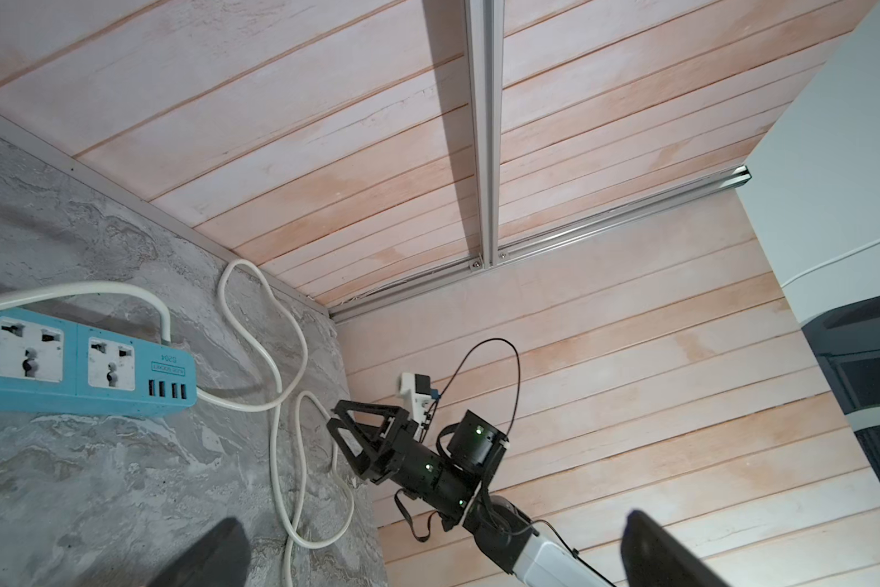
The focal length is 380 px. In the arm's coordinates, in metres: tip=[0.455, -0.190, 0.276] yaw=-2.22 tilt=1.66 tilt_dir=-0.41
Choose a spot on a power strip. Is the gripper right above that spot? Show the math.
Power strip: pixel (15, 358)
Spot straight below the gripper: left of the picture
Error right in the picture ≈ -0.089 m, ignoring height (the point only appears right of the landing spot because of the viewpoint)
Error up in the picture ≈ 0.122 m
Picture right, in the arm's axes = (cos(yaw), sin(yaw)) = (cos(-2.22), sin(-2.22)) = (-0.605, -0.797)
Picture up, in the arm's axes = (-sin(yaw), cos(yaw)) = (0.797, -0.605)
Move = error right × picture right + error up × picture up = -0.089 × (-0.605, -0.797) + 0.122 × (0.797, -0.605) = (0.151, -0.003) m
Target = tip + move = (0.455, -0.190) + (0.151, -0.003) = (0.606, -0.193) m
Distance to move = √(0.151² + (-0.003)²) = 0.151 m
Lined up (within 0.02 m)? 0.151 ≥ 0.02, so no
